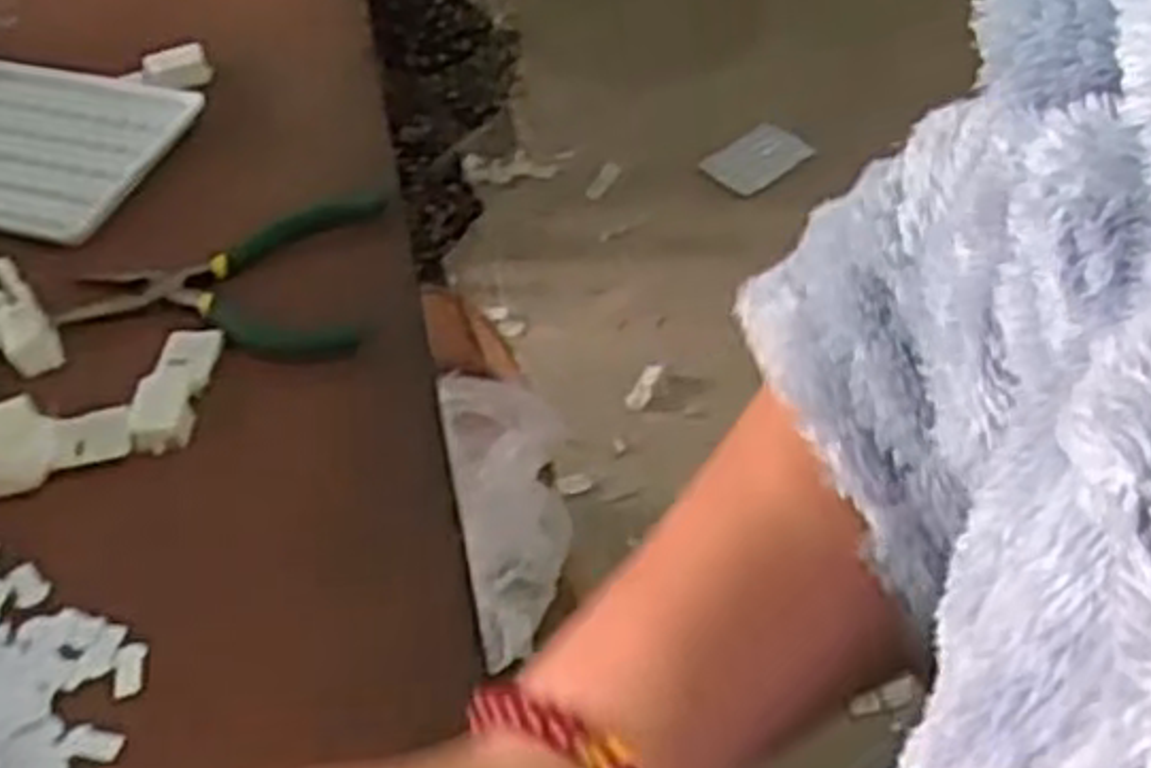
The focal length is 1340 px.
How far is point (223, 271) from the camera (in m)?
0.521
